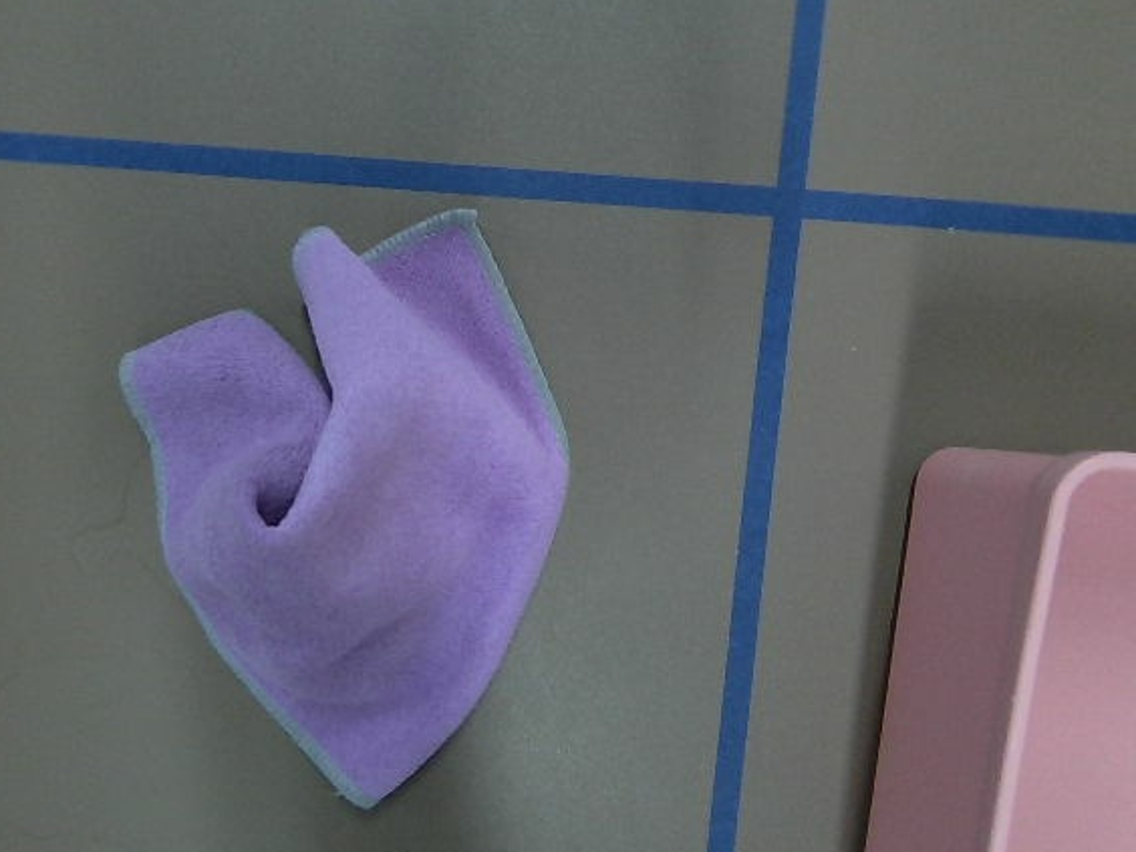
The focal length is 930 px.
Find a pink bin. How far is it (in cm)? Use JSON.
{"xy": [1004, 798], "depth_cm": 23.8}
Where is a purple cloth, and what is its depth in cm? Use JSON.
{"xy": [359, 532], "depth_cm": 27.1}
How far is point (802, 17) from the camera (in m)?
0.320
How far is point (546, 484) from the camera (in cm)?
31.8
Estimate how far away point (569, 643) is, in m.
0.342
